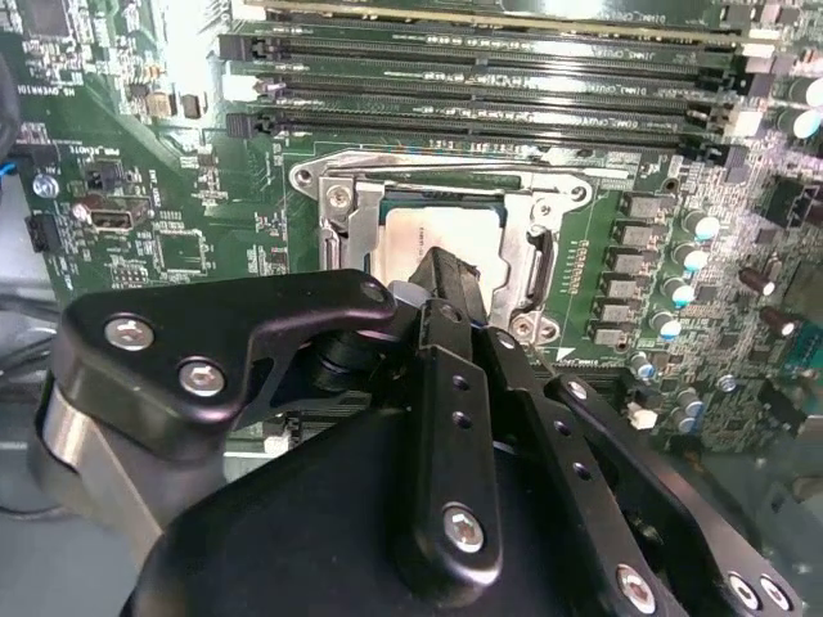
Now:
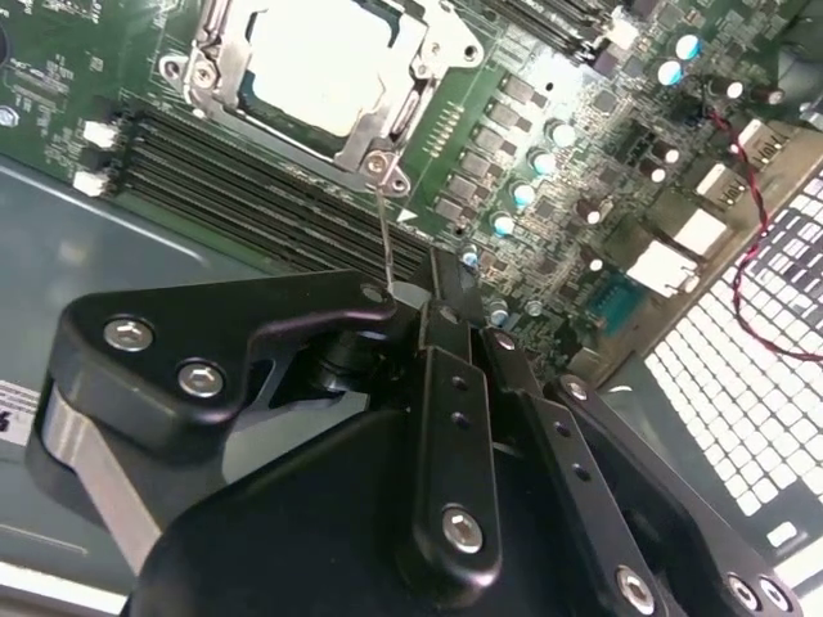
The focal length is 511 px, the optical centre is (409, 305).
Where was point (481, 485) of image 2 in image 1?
on the gripper
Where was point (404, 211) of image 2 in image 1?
[560, 349]
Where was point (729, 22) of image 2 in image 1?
out of view
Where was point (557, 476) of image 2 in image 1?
on the gripper
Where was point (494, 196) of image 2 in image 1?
[647, 302]
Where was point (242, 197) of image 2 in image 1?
hidden
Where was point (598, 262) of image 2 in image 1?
[791, 326]
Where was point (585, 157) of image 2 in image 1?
[732, 230]
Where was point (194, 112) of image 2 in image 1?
hidden
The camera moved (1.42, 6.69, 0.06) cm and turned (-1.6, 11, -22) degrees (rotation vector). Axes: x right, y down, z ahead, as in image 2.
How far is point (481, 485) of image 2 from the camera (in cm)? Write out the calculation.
Match in image 1: it moves with the camera, so can't triangulate
Depth by eye ≈ 7.1 cm
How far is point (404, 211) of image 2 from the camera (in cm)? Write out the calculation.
Match in image 1: (560, 349)
Lens distortion: small
With the camera's turn undone = (560, 349) rotated by (1.6, -11, 22) degrees = (436, 367)
Parallax in y = 367 − 211 = 156 px
Pixels from centre = 367 − 305 = 62 px
Depth = (focal length × move down − pixels from centre × move ahead) ÷ parallax = (511 × 6.69 − 62 × 0.06) ÷ 156 = (3418.59 − 3.72) ÷ 156 = 3414.87 ÷ 156 = 21.9 cm
